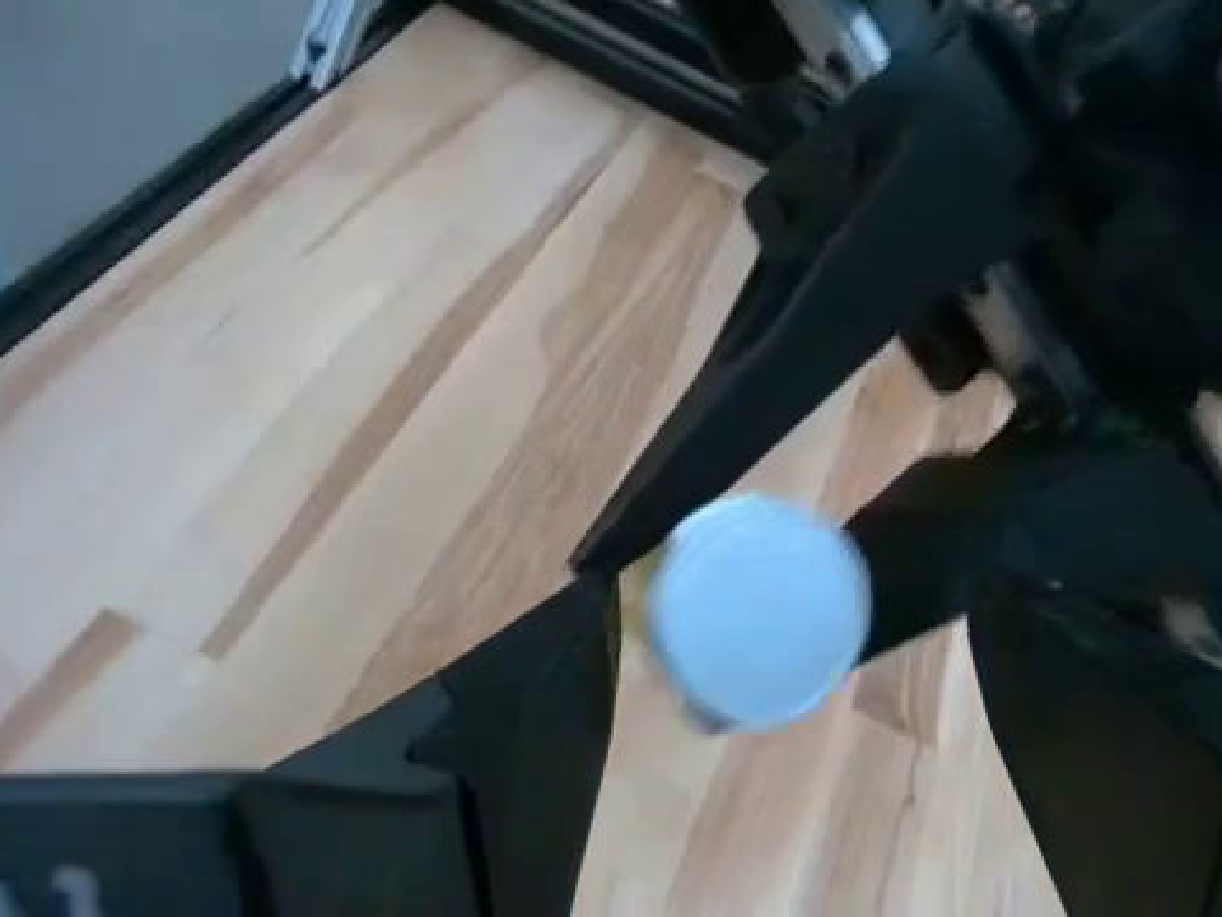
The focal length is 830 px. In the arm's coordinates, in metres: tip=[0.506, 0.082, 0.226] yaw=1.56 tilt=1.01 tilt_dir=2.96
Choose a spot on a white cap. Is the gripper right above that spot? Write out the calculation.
White cap: at (762, 587)
Spot straight below the gripper: (797, 603)
Gap right in the picture ≈ -0.009 m
Gap up in the picture ≈ -0.004 m
Picture right, in the arm's axes = (cos(yaw), sin(yaw)) = (cos(1.56), sin(1.56)) = (0.011, 1.000)
Picture up, in the arm's axes = (-sin(yaw), cos(yaw)) = (-1.000, 0.011)
Move = gap right × picture right + gap up × picture up = -0.009 × (0.011, 1.000) + (-0.004) × (-1.000, 0.011) = (0.004, -0.009) m
Target = tip + move = (0.506, 0.082) + (0.004, -0.009) = (0.510, 0.073) m
Length of the move = √(0.004² + (-0.009)²) = 0.010 m
Lined up (within 0.02 m)? 0.010 < 0.02, so yes
